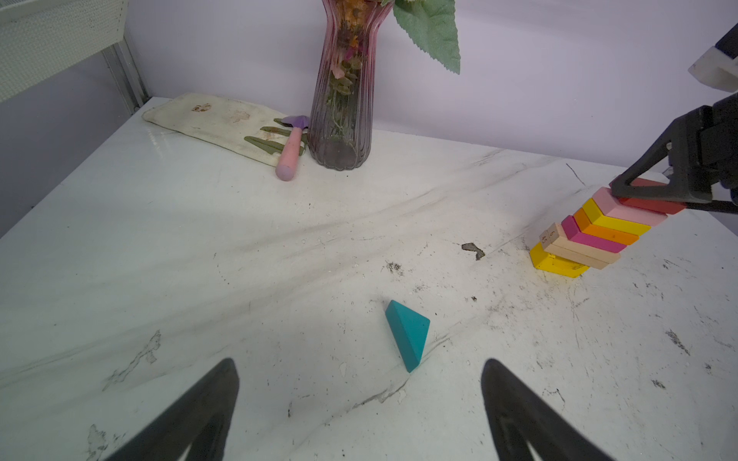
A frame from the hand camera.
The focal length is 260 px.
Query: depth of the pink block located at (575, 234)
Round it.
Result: 30 cm
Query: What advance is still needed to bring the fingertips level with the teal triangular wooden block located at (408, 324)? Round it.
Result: 12 cm
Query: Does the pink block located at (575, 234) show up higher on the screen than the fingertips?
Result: Yes
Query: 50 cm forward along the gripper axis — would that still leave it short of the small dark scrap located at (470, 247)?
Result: No
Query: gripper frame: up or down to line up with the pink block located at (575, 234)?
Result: Down
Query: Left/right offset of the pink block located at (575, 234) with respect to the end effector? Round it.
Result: Right by 25 cm
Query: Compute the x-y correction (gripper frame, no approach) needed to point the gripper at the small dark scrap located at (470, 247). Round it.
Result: Right by 15 cm, then down by 10 cm
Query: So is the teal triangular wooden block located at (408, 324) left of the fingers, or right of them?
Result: Right
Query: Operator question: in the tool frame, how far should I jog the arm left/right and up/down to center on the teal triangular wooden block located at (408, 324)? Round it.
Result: Right by 4 cm, then down by 10 cm
